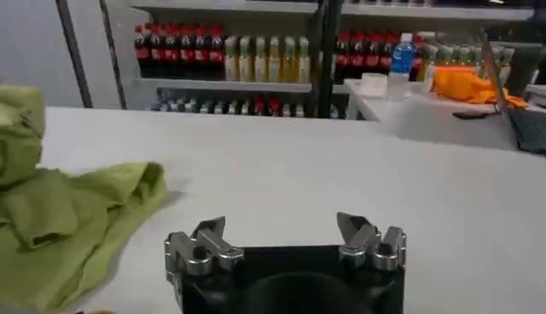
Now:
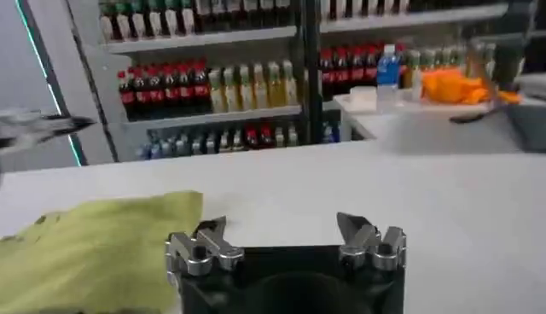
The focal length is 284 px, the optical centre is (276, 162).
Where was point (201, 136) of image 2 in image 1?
[210, 101]
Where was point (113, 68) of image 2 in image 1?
[131, 22]
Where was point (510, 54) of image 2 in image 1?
[526, 61]
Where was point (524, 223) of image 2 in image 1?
[501, 206]
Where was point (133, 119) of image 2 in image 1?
[145, 76]
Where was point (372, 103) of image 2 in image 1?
[382, 90]
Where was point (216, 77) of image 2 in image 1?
[232, 44]
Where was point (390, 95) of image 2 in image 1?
[400, 84]
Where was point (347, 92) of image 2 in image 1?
[359, 77]
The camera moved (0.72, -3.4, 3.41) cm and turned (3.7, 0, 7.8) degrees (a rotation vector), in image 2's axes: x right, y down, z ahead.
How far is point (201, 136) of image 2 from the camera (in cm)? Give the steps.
Match in image 1: (210, 101)
Lens distortion: small
Without the rotation = (210, 101) rotated by (-3.7, 0, -7.8) degrees = (204, 129)
Shift in y = 129 − 136 = -7 px, too small to triangulate
Depth ≈ 155.8 cm
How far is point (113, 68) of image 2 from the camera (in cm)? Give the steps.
Match in image 1: (131, 22)
Lens distortion: small
Without the rotation = (131, 22) rotated by (-3.7, 0, -7.8) degrees = (119, 64)
Shift in x = 119 − 113 = 6 px, too small to triangulate
Depth ≈ 146.4 cm
